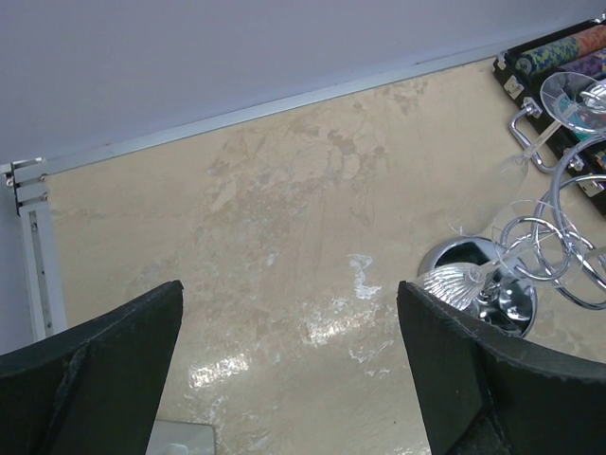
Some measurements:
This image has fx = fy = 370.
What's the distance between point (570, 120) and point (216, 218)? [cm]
~38.2 cm

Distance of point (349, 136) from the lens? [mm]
~533 mm

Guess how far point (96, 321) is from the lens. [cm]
~10.0 cm

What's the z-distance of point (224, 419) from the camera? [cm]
~39.8 cm

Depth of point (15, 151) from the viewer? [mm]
~476 mm

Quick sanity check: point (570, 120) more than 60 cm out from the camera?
no

